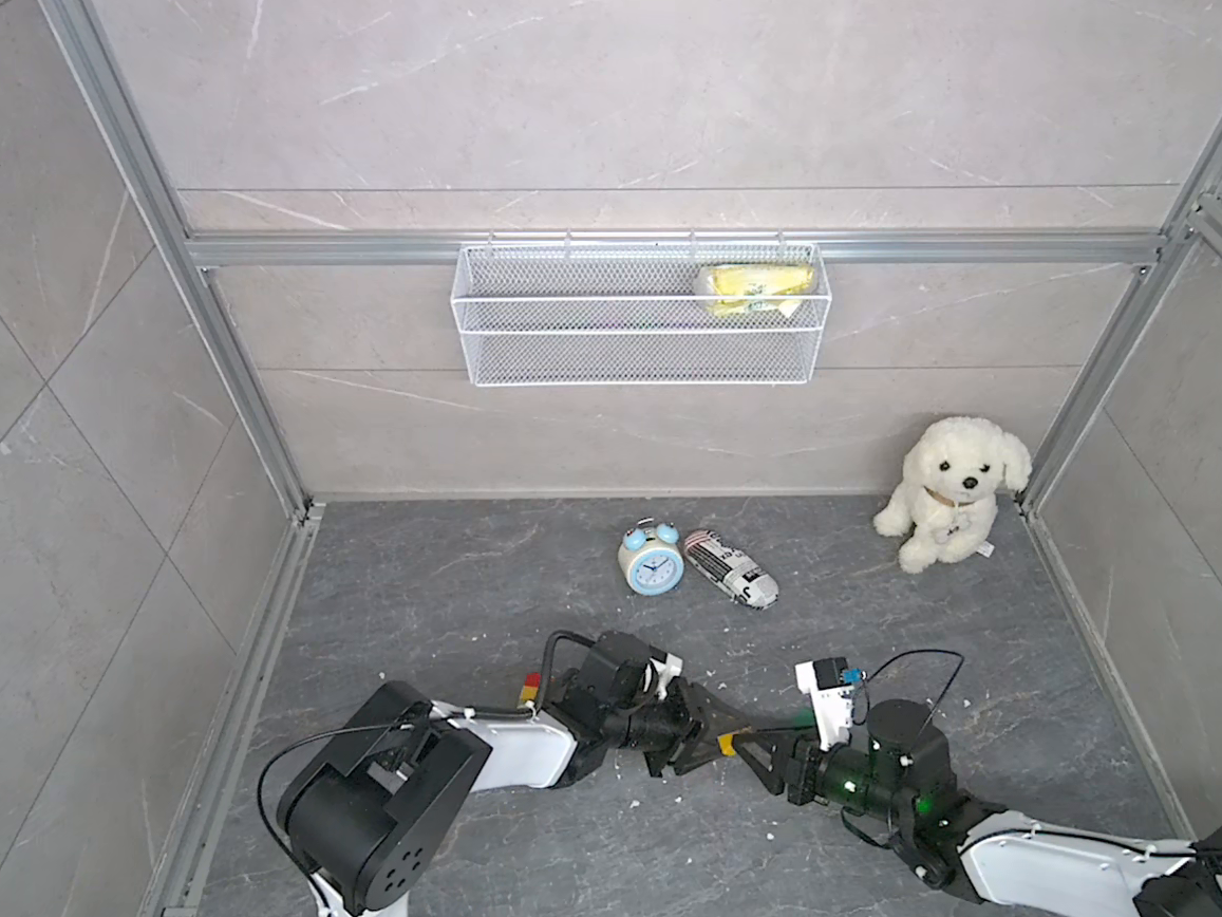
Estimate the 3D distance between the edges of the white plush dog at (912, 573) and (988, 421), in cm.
23.8
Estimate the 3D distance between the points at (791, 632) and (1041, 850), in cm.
51.9
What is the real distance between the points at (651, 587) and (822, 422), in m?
0.370
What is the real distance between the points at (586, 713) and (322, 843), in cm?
31.2
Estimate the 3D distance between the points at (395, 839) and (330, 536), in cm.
80.7
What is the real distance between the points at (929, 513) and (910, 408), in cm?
17.1
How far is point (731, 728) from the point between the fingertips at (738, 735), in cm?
4.7
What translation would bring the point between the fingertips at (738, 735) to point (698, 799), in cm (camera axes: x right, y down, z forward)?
-4.3, 8.3, 3.4
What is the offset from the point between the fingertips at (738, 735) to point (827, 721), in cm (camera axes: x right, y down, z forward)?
7.6, -3.7, -10.0
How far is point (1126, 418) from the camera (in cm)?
105.8
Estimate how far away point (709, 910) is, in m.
0.836
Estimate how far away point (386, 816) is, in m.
0.500
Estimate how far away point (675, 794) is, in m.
0.920
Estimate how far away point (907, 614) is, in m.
1.094
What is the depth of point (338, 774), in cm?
52.0
